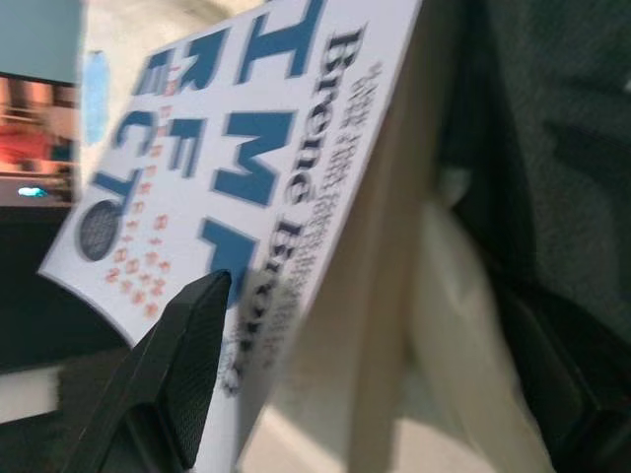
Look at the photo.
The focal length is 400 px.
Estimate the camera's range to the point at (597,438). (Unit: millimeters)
65mm.
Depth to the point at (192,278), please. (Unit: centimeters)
13.0cm.
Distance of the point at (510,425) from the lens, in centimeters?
8.2cm.
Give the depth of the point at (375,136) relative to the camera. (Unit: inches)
3.6in.
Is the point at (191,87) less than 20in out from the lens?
Yep.
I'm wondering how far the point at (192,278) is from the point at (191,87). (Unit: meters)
0.087m.
